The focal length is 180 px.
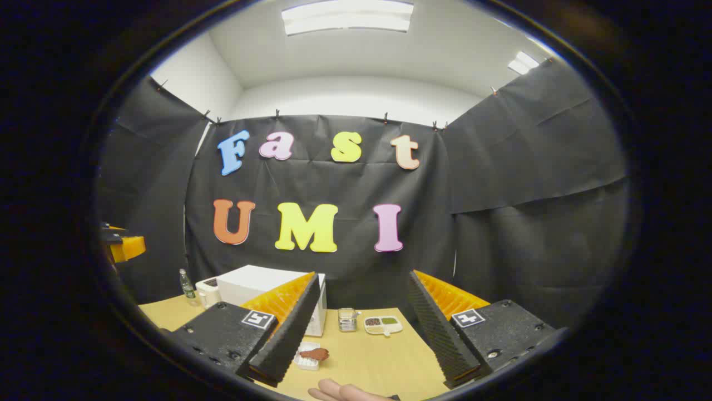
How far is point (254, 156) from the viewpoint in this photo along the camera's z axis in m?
0.954

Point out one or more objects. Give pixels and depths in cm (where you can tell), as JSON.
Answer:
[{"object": "microwave", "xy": [261, 292]}, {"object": "divided dish", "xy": [382, 324], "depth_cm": 63.1}, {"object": "small jar", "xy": [347, 319], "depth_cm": 62.4}, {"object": "toaster", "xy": [207, 290]}, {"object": "small white tray", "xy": [307, 360]}]

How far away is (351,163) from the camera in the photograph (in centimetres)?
107.2

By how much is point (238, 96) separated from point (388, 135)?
166.3 cm

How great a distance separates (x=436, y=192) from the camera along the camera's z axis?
1038mm

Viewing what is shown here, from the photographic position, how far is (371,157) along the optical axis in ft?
3.579

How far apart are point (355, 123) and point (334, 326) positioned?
1372mm

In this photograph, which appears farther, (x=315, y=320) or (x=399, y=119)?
(x=399, y=119)

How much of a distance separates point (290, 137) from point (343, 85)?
37.66 inches

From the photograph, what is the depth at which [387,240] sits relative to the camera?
98.2cm

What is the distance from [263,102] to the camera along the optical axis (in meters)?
1.242

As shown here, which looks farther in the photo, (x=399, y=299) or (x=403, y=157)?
(x=403, y=157)

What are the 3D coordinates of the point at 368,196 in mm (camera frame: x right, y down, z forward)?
(65, -54, 1036)

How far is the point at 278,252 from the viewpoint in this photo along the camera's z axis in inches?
35.89

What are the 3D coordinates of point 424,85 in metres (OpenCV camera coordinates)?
(0.795, -1.605, 1.560)

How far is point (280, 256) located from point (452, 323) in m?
1.013

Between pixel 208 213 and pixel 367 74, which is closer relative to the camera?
pixel 208 213

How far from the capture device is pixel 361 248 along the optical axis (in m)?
0.969
